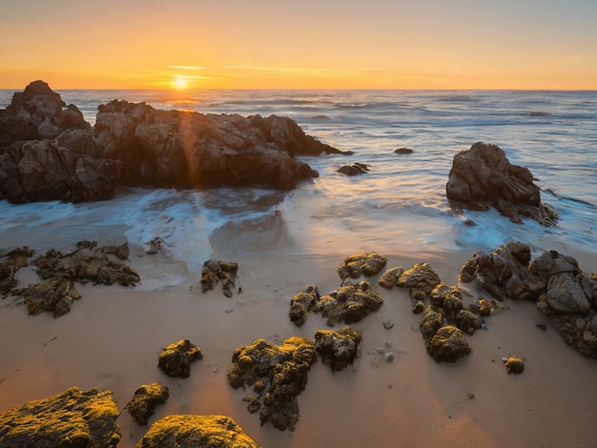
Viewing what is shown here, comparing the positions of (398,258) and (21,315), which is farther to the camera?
(398,258)

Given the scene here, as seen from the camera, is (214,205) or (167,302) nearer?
(167,302)

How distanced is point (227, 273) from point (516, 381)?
5283 mm

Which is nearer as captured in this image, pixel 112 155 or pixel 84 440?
pixel 84 440

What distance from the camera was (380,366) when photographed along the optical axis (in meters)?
4.92

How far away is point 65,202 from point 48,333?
8510mm

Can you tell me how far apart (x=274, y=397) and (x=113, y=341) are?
2.88 metres

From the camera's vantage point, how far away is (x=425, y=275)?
21.9 ft

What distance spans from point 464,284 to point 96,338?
261 inches

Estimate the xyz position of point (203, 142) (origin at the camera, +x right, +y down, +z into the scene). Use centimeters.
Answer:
(-405, -348, 1460)

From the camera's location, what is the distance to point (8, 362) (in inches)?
194

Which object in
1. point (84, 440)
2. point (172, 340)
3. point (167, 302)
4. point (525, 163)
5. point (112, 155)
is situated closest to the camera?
point (84, 440)

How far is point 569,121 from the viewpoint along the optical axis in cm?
4141

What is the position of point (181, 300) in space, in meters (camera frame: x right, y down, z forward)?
(-2.23, 1.47, 6.53)

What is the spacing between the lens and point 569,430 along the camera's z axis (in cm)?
402

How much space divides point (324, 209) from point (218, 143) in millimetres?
6056

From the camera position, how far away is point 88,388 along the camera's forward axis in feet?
14.7

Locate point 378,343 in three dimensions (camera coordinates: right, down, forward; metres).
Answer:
(1.25, 1.87, 5.35)

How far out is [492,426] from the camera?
13.4ft

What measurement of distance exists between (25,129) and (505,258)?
2266 cm

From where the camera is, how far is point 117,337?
548cm

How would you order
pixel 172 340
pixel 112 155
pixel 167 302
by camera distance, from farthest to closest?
pixel 112 155 → pixel 167 302 → pixel 172 340

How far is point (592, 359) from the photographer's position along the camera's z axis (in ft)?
16.2
